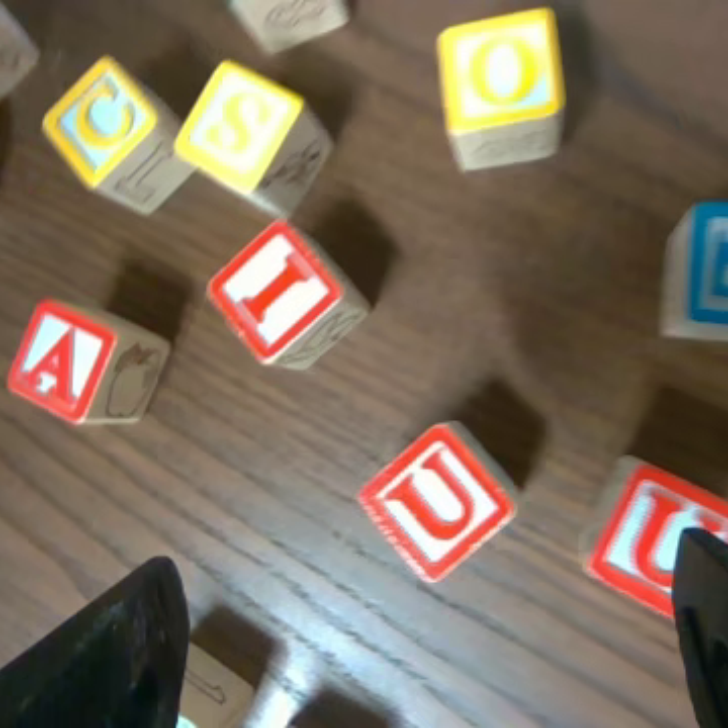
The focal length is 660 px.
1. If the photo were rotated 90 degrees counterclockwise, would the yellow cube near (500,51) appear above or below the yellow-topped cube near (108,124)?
above
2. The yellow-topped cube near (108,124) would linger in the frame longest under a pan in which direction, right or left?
left
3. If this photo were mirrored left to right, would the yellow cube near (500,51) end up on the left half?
yes
